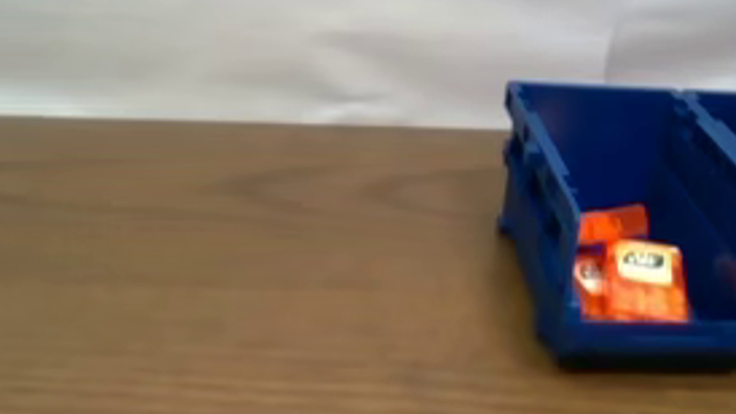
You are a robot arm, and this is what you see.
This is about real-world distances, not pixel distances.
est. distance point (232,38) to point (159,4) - 2.0 inches
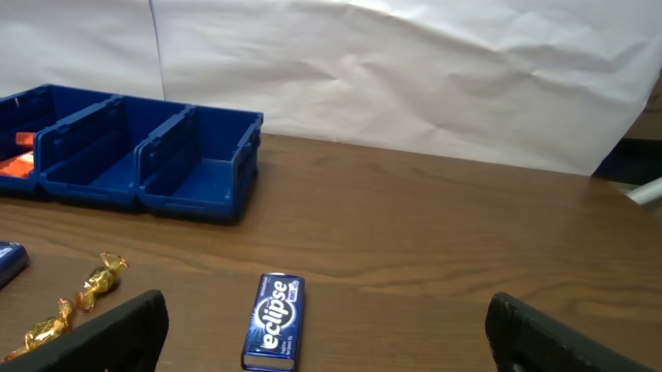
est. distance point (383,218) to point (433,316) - 5.9 inches
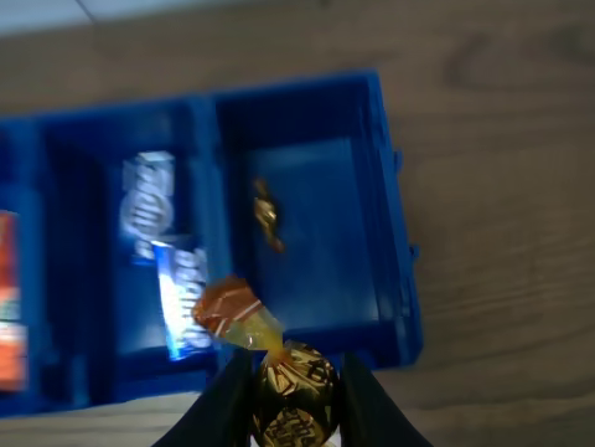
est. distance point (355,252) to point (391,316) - 2.3 inches
